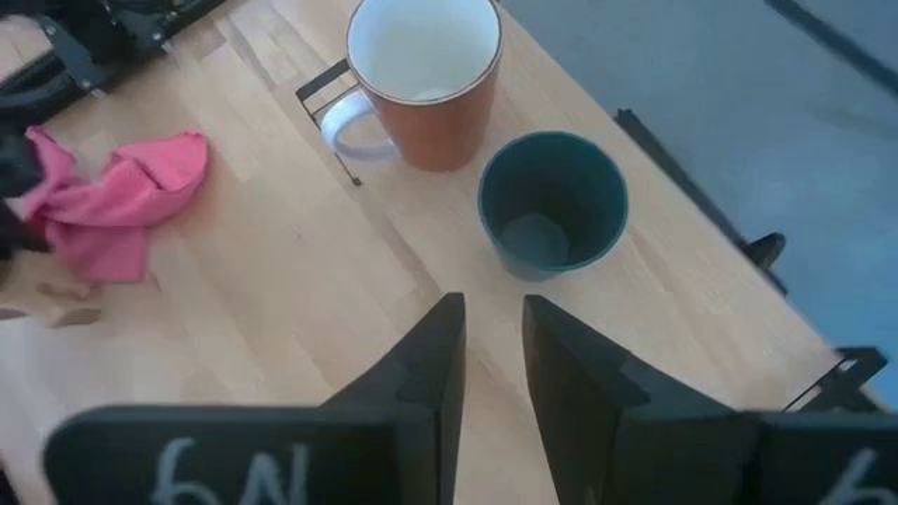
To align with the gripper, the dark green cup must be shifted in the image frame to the left.
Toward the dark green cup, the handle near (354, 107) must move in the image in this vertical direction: down.
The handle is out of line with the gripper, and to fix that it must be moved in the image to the right.
